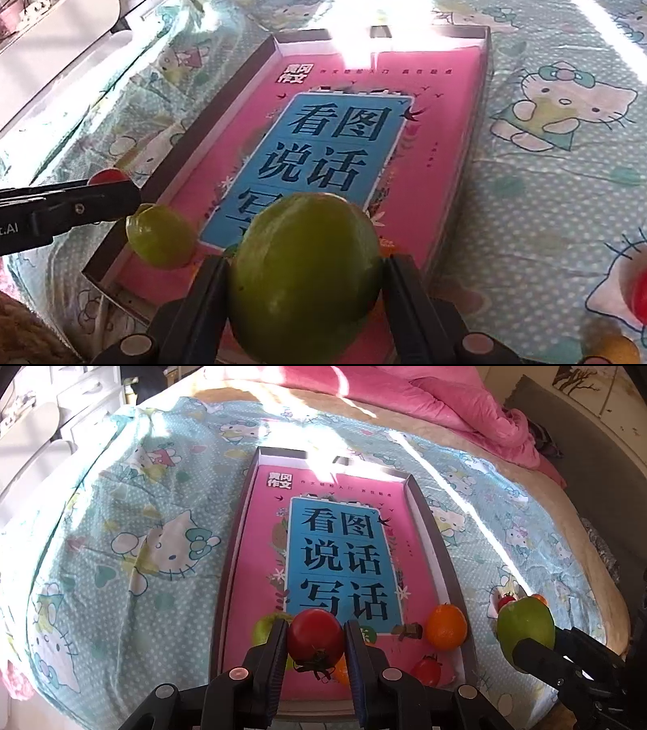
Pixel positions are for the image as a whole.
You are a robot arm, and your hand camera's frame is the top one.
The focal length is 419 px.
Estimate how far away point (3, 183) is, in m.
0.483
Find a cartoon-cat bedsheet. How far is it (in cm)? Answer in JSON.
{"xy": [586, 103], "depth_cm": 26.4}
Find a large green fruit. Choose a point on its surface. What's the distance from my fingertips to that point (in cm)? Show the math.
Where the fingertips would meet: at (312, 272), depth ≈ 12.9 cm
Large green fruit: at (303, 283), depth ≈ 9.9 cm
Forward = object depth - fingertip depth = 9.9 - 12.9 = -3.0 cm
Right of the fingertips ≈ -0.2 cm
Down from the fingertips ≈ -0.6 cm
Total distance = √(forward² + right² + down²) = √((-3.0)² + (-0.2)² + (-0.6)²) = 3.1 cm
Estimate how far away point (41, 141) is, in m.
0.524
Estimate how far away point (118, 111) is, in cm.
48.1
